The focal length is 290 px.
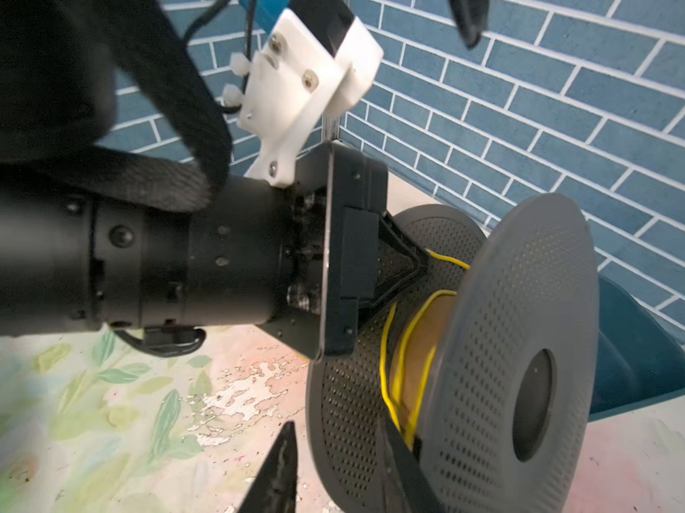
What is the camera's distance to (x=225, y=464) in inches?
11.26

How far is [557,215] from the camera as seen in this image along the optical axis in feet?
0.47

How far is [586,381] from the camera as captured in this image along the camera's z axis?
18.7 cm

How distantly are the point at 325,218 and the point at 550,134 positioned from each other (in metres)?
0.52

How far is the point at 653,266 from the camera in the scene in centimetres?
44.5

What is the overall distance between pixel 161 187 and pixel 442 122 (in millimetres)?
590

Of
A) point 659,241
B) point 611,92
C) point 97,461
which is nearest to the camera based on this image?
point 97,461

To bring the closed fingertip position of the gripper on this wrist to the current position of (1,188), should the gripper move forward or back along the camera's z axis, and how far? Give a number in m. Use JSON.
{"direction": "back", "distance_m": 0.028}

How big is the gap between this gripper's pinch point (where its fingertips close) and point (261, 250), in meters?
0.06

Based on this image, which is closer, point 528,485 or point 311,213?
point 311,213

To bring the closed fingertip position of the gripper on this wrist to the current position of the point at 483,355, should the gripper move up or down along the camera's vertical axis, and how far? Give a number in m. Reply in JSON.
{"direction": "up", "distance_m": 0.019}

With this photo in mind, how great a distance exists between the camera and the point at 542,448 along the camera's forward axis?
0.15 metres

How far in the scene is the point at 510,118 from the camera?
0.49m

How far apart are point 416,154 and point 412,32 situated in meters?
0.20

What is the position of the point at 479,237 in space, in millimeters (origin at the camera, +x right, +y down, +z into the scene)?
(99, -12, 215)

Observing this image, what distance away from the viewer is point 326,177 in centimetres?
8.8

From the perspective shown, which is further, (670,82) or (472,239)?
(670,82)

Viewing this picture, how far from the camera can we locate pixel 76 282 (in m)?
0.07

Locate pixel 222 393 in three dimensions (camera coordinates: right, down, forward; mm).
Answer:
(-141, 151, 329)

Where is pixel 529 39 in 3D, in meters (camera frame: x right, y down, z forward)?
(0.263, -0.288, 0.430)

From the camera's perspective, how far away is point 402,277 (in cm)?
16.0

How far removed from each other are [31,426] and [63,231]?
1.257 feet

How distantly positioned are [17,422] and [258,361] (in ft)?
0.83

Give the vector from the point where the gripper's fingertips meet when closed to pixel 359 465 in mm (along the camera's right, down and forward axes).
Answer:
(13, 58, 69)

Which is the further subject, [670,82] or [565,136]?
[565,136]

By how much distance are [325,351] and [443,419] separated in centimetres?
4.6

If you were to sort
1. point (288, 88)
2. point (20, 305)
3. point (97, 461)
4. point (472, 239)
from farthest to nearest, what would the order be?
point (97, 461) → point (472, 239) → point (288, 88) → point (20, 305)
